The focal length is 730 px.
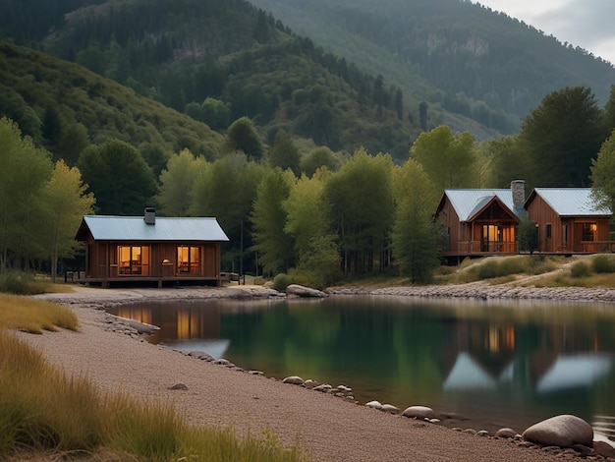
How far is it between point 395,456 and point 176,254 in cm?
3903

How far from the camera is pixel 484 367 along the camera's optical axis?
1795 centimetres

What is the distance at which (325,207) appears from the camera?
53.4 m

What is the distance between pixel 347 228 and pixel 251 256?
471 inches

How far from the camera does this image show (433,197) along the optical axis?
58969mm

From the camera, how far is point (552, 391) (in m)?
14.7

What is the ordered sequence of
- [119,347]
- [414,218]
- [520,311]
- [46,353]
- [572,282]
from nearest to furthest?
1. [46,353]
2. [119,347]
3. [520,311]
4. [572,282]
5. [414,218]

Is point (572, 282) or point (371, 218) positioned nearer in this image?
point (572, 282)

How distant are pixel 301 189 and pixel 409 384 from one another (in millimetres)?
39605

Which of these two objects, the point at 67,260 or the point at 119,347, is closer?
the point at 119,347

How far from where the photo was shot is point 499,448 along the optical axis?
962 cm

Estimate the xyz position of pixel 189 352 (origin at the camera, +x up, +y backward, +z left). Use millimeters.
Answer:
(-3125, -18906, 3049)

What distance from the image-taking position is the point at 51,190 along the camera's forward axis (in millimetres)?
46312

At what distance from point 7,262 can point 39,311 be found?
36238mm

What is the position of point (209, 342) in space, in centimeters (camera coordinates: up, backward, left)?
(-339, -2233, 297)

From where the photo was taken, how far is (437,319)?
28.9 metres

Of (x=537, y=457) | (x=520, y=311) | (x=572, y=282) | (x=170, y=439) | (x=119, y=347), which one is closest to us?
(x=170, y=439)

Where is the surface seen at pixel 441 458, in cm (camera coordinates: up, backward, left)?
(-266, -859, -157)

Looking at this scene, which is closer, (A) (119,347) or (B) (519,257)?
(A) (119,347)

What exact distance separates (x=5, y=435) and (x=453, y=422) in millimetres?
7507

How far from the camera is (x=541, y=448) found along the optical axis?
9.88 meters

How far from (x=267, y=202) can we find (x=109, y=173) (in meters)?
16.5

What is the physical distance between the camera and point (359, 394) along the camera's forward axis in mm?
13977
